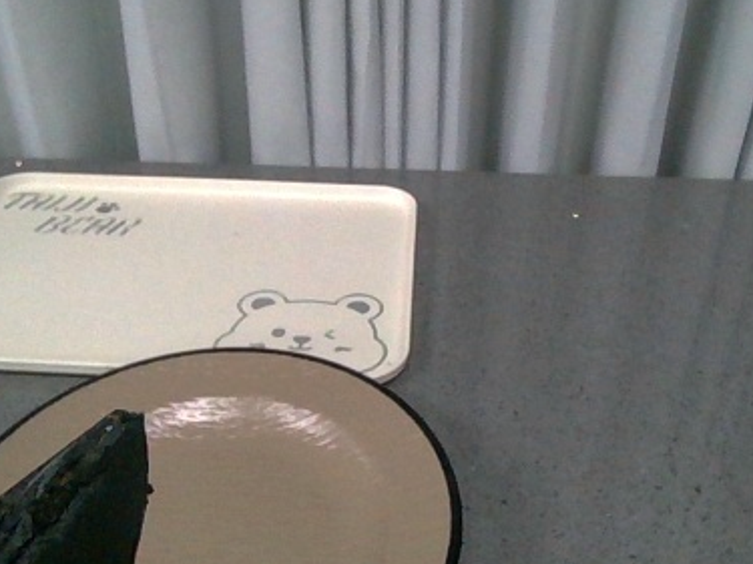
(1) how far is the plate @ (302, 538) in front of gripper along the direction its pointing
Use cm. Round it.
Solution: Something like 18 centimetres.
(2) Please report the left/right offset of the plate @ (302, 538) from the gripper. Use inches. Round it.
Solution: Roughly 2 inches left.
